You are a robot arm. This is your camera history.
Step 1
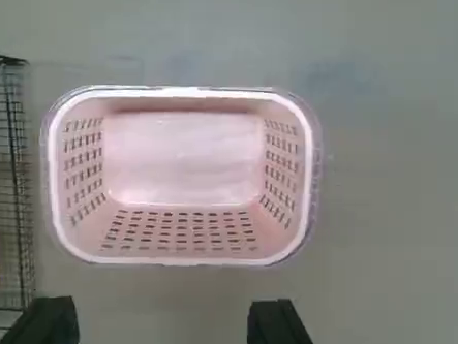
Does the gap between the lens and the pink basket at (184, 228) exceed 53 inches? No.
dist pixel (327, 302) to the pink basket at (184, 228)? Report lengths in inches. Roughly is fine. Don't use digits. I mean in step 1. Eleven inches.
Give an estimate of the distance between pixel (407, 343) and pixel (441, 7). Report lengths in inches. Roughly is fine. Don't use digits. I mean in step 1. Twenty-one inches.
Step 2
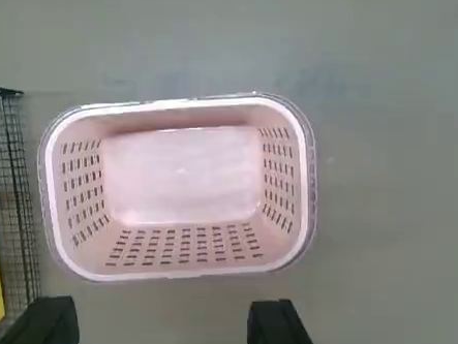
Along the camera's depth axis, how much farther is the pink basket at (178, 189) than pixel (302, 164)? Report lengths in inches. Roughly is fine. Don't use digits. Six inches.
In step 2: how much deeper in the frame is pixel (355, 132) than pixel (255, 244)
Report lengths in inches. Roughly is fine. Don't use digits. Four inches.
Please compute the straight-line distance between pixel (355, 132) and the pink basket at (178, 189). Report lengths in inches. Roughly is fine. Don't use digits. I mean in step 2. Eleven inches.
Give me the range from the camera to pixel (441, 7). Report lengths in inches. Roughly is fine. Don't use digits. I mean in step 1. Twenty-three inches.
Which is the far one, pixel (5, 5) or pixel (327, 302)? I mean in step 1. Pixel (327, 302).
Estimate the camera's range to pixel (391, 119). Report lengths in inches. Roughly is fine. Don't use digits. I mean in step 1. Twenty-four inches.
